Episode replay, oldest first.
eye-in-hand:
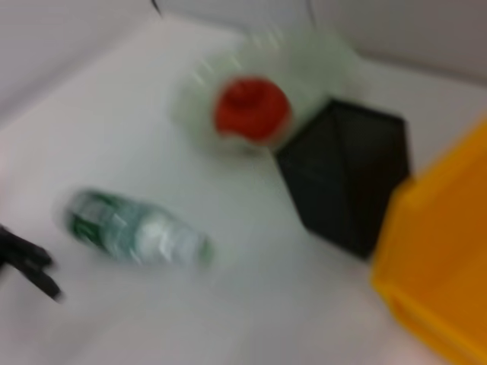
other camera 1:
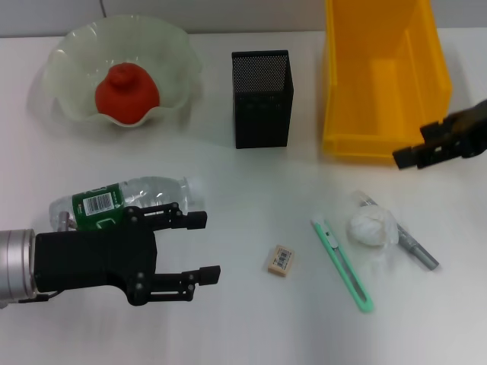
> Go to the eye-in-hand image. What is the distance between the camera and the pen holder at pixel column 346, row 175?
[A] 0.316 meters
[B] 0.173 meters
A
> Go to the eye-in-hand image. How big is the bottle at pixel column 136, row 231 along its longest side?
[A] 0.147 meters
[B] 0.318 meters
A
